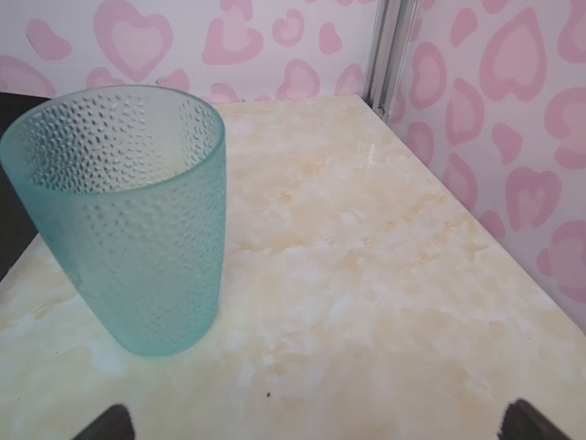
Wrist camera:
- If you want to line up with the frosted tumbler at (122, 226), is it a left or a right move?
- Left
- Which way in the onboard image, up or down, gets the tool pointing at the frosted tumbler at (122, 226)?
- Up
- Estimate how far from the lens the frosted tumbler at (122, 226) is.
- 4.9 inches
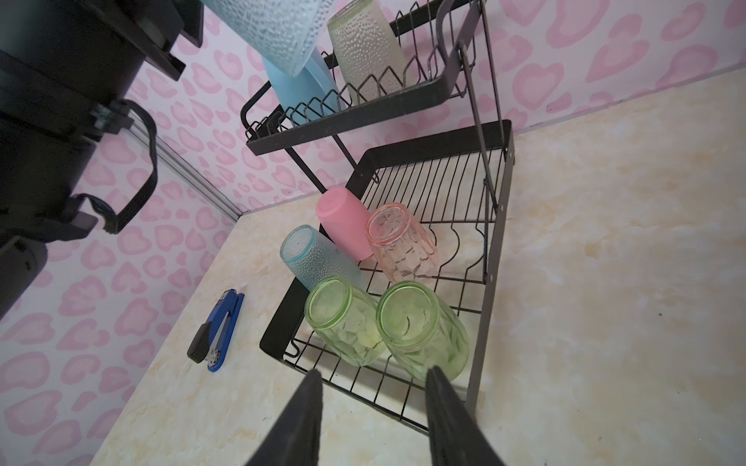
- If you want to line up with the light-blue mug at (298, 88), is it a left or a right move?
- Left
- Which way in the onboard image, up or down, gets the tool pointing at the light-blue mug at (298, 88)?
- Up
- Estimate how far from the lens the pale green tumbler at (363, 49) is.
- 10.3 inches
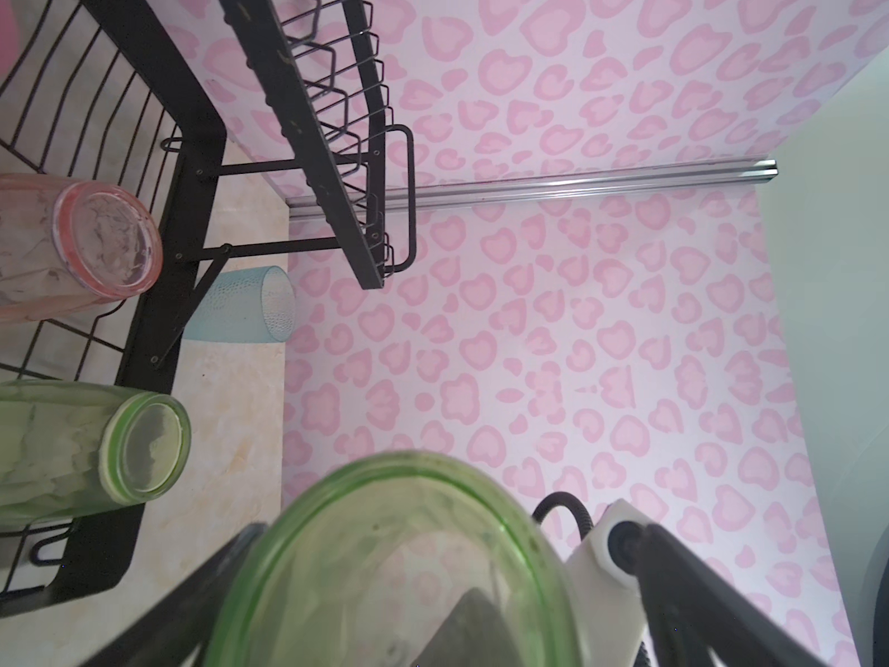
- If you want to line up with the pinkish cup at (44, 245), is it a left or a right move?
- Left
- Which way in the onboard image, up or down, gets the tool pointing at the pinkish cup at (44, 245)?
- Up
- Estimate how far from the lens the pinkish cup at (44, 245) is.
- 7.5 inches
